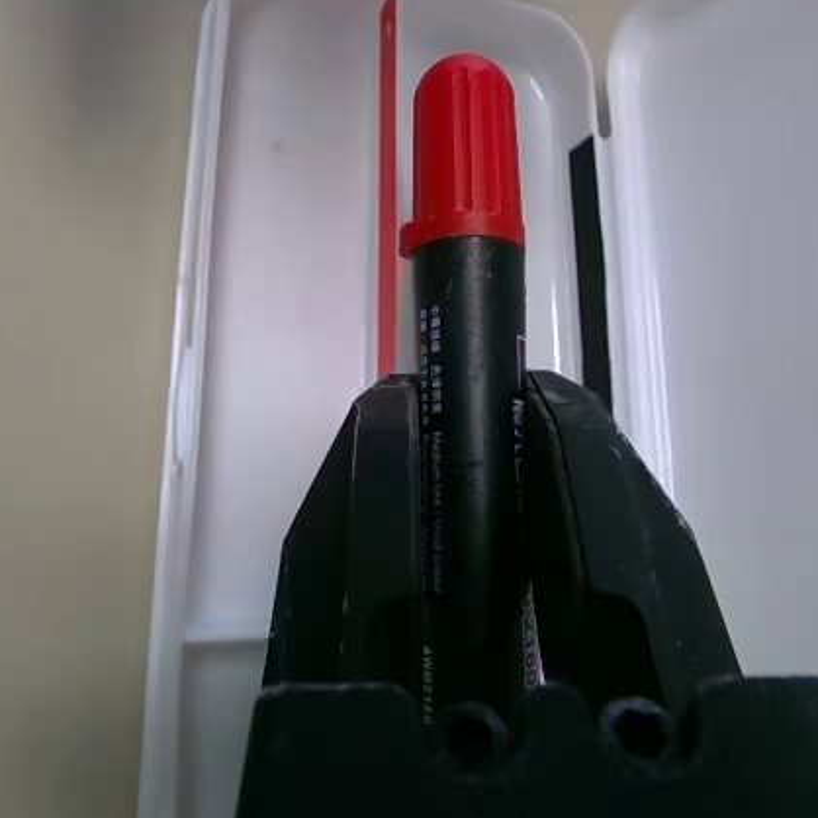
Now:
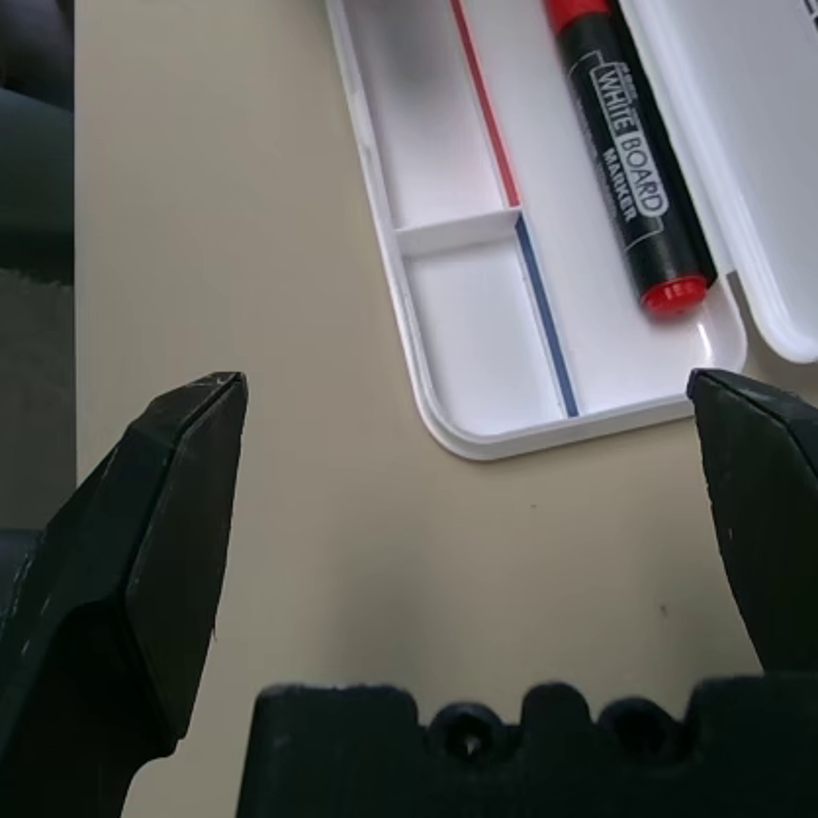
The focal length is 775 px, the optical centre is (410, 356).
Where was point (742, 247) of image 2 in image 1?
hidden
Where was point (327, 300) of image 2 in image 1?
[34, 689]
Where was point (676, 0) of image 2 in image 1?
[678, 352]
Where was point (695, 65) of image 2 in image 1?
[678, 457]
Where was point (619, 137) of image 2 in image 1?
hidden
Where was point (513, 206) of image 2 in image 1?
hidden
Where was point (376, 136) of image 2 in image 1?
[205, 408]
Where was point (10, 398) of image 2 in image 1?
out of view
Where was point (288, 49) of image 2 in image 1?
[107, 200]
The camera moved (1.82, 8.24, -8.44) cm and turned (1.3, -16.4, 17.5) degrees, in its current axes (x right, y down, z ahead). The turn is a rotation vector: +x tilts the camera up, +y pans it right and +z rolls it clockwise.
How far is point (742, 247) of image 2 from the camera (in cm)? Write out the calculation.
Same point in image 1: hidden, so can't triangulate
Depth by eye ≈ 20.3 cm
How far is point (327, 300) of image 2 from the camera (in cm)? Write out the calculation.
Same point in image 1: (34, 689)
Lens distortion: small
Without the rotation = (34, 689) rotated by (-1.3, 16.4, -17.5) degrees = (384, 745)
Disparity in y = 745 − 300 = 445 px
Pixels from centre = 745 − 356 = 389 px
Depth = (focal length × move down − pixels from centre × move ahead) ÷ disparity = (775 × 8.24 − 389 × (-8.44)) ÷ 445 = (6386 − (-3283.16)) ÷ 445 = 9669.16 ÷ 445 = 21.7 cm
